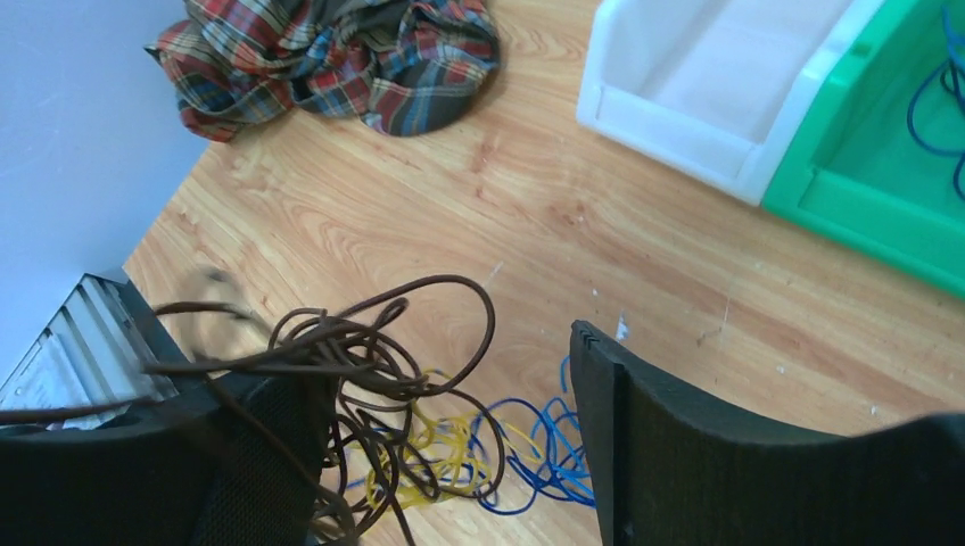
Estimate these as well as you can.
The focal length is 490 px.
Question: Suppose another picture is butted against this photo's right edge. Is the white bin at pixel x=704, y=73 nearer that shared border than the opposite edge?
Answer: yes

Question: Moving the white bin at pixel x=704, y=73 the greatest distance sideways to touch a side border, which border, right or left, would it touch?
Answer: left

